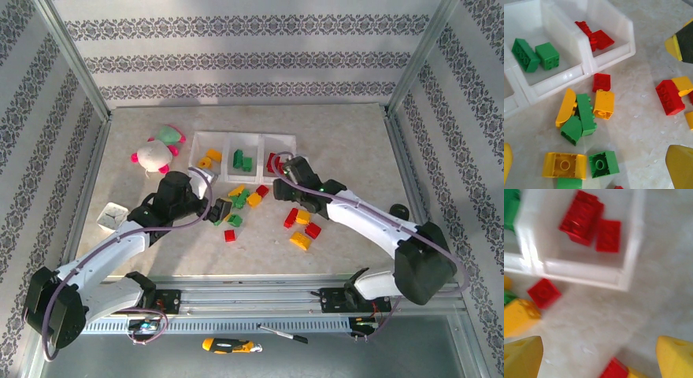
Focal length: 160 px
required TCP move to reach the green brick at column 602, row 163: 2.0 cm right, then 10.9 cm down, then 8.5 cm forward
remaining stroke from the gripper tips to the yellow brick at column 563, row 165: 8.0 cm
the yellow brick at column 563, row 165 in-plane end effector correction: 3.5 cm left, then 10.9 cm down
